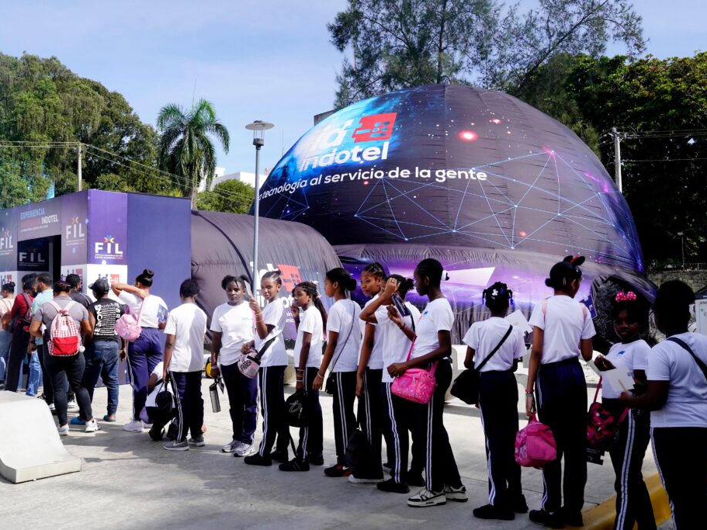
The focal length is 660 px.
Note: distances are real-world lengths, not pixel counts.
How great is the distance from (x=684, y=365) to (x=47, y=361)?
235 inches

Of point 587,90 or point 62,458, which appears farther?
point 587,90

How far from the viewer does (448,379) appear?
464cm

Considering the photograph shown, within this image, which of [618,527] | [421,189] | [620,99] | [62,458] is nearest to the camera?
[618,527]

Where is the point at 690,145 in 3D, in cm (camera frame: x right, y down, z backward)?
(1517, -538, -3011)

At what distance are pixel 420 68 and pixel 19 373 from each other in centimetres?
3109

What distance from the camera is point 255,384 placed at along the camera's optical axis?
19.9ft

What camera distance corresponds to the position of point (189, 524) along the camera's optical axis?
13.8 ft

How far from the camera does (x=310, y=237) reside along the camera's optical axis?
1512 centimetres

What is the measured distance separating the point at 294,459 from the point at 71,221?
21.1 feet

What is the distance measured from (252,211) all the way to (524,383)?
51.0 feet

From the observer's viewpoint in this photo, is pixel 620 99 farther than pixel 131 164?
No

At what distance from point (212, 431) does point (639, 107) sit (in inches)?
1177

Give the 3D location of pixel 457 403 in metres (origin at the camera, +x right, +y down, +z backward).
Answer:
(1.38, 1.83, -8.84)

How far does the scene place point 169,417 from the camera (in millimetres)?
6309

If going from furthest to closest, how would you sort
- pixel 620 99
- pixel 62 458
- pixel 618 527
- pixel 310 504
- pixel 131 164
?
pixel 131 164, pixel 620 99, pixel 62 458, pixel 310 504, pixel 618 527

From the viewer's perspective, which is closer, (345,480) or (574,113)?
(345,480)

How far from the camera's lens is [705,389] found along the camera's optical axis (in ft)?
11.2

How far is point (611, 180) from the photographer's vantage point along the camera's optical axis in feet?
66.4

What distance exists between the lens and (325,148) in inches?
724

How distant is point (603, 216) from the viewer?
18092 millimetres

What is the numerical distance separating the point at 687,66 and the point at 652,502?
101ft

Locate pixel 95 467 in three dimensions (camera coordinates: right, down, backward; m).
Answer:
(-2.20, 1.73, -5.64)
